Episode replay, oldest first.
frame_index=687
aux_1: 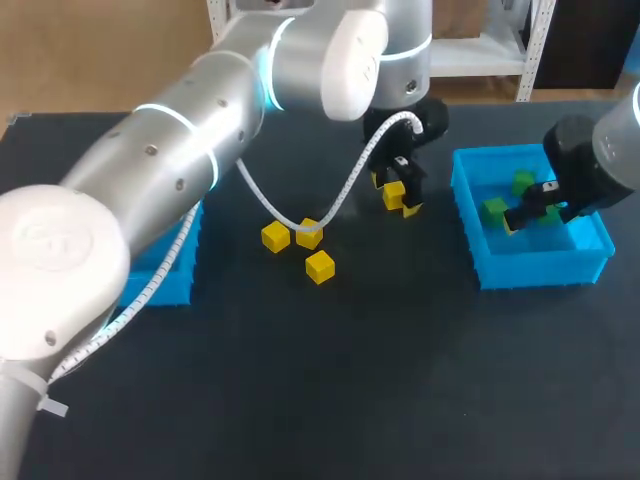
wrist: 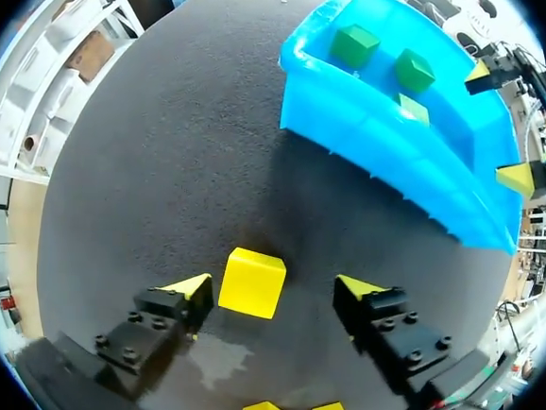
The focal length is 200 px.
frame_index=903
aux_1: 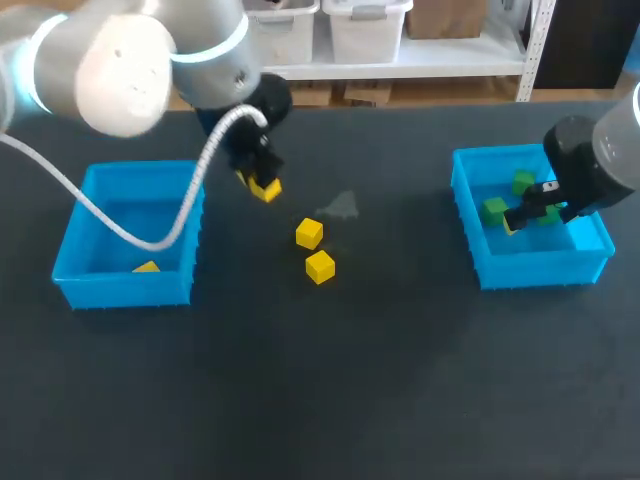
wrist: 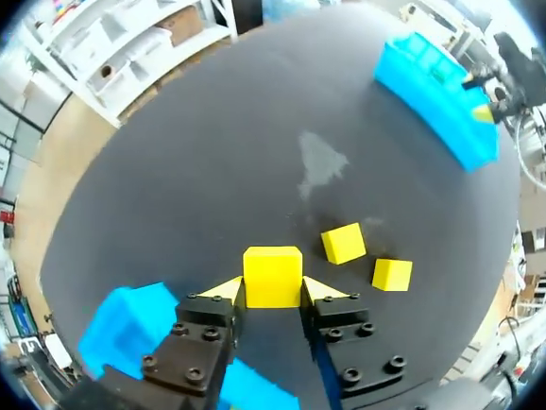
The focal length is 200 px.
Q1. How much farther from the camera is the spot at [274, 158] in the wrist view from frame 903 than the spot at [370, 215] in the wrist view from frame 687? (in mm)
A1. 74 millimeters.

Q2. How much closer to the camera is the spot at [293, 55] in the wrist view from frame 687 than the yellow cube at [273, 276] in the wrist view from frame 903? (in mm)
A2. 43 millimeters.

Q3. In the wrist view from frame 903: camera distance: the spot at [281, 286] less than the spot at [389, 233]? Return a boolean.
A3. True

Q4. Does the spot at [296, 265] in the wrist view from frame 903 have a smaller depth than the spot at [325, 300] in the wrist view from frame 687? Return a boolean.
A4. True

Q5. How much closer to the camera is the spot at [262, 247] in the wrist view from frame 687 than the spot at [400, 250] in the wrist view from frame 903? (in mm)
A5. 62 millimeters.

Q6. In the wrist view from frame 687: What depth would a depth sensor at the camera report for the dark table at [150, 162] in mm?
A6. 126 millimeters.

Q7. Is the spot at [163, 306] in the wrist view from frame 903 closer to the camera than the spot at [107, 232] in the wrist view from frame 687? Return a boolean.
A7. False

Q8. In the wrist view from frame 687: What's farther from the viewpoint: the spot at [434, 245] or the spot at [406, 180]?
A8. The spot at [434, 245].

